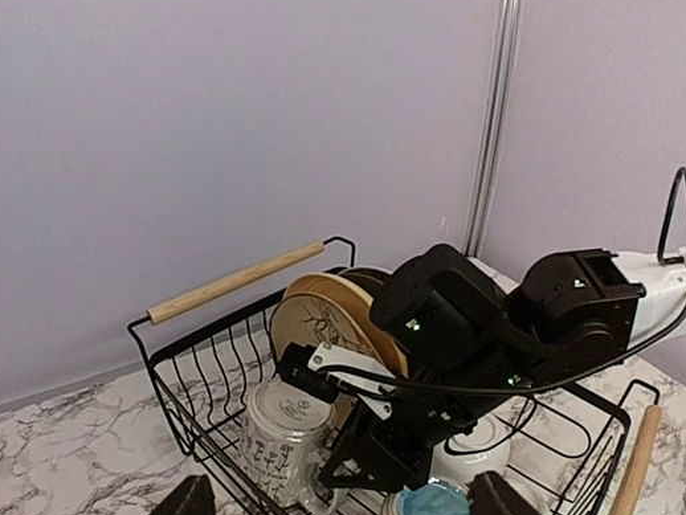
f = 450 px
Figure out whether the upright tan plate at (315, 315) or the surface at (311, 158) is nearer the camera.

The upright tan plate at (315, 315)

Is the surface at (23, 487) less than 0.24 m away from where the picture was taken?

No

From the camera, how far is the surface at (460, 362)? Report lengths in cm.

28.4 cm

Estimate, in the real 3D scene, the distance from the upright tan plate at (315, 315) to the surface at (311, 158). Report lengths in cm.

29.4 cm

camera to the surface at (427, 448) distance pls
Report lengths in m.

0.327 m

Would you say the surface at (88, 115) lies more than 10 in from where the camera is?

Yes

